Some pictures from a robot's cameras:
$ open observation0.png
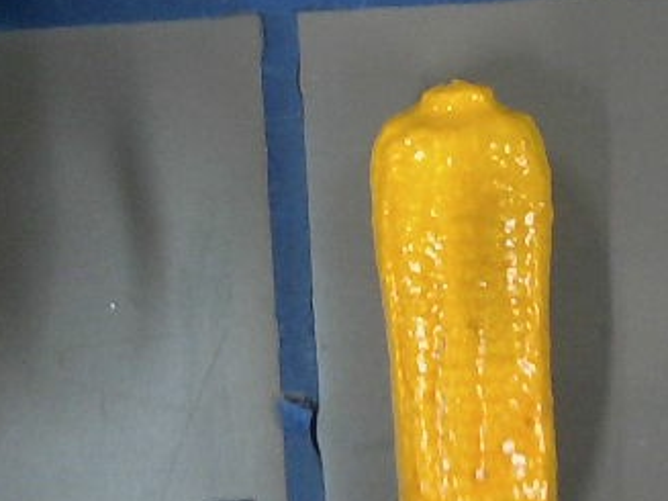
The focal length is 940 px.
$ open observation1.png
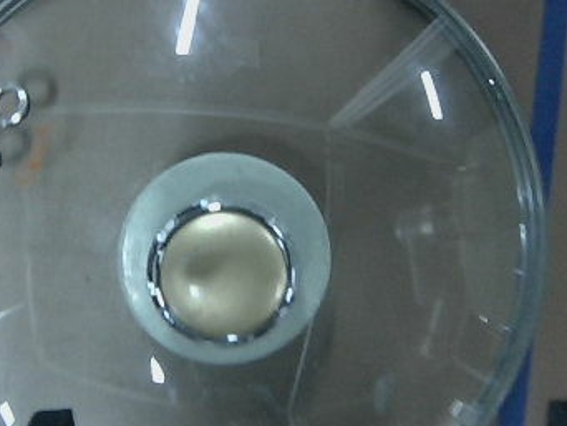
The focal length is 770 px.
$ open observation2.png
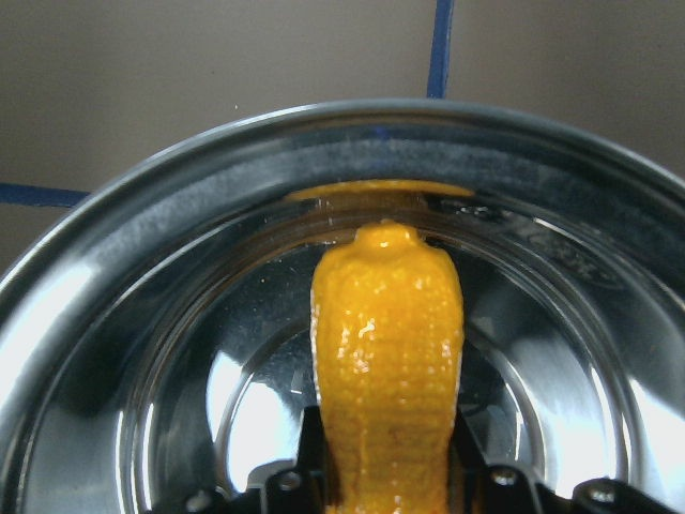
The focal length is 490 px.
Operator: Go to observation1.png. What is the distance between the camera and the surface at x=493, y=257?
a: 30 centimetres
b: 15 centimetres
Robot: a
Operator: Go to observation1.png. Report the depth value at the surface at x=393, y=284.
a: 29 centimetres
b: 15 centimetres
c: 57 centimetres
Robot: a
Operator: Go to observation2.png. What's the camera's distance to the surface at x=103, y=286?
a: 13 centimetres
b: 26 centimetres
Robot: a
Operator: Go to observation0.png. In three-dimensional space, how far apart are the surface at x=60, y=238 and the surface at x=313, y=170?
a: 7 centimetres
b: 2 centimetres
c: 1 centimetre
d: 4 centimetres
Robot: a
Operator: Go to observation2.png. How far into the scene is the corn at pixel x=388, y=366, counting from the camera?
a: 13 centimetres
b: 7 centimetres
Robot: a
